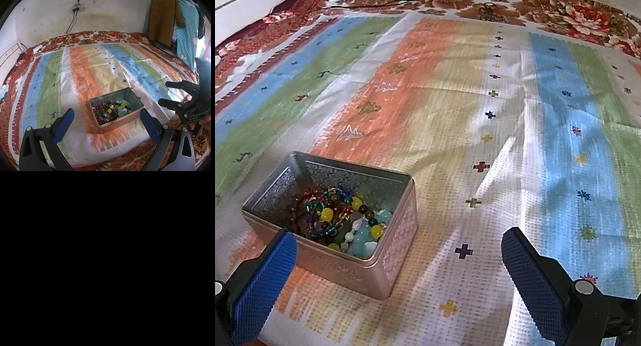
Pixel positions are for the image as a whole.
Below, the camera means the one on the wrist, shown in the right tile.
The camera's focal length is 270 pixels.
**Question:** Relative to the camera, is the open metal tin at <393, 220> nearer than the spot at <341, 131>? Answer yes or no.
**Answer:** yes

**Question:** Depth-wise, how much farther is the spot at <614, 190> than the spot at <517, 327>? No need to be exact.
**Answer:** 10cm

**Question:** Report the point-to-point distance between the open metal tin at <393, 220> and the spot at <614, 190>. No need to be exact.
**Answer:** 29cm

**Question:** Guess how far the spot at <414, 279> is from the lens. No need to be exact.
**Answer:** 23cm

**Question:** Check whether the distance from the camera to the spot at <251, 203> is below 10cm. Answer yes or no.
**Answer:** no

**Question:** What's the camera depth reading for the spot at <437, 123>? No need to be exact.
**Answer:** 39cm

